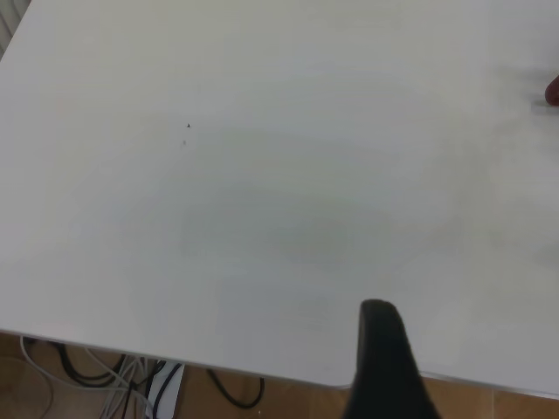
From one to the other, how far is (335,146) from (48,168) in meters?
0.296

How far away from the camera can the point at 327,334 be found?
48.3cm

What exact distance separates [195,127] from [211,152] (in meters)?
0.037

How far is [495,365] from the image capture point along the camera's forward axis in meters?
0.475

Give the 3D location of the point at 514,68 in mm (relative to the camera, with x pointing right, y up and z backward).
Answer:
(261, 169, -617)

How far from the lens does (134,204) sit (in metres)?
0.533

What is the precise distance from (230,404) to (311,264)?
3.710 ft

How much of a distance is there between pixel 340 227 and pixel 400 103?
16.7 centimetres

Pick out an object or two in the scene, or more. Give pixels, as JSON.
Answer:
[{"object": "cup", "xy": [552, 91]}]

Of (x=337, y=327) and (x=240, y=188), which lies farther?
(x=240, y=188)

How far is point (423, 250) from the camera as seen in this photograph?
0.520 metres

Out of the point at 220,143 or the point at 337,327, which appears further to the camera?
the point at 220,143

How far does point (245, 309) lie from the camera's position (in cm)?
49.1

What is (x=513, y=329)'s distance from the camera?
1.604ft

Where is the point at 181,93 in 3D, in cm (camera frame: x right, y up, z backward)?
(-11.5, 13.5, -59.2)

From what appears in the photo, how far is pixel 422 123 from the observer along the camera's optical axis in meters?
0.582

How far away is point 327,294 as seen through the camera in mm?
499
